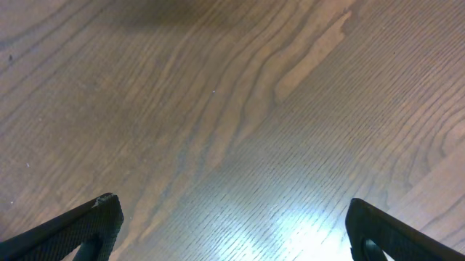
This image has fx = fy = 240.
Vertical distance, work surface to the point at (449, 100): 0 millimetres
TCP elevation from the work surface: 171 millimetres
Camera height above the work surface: 262 millimetres
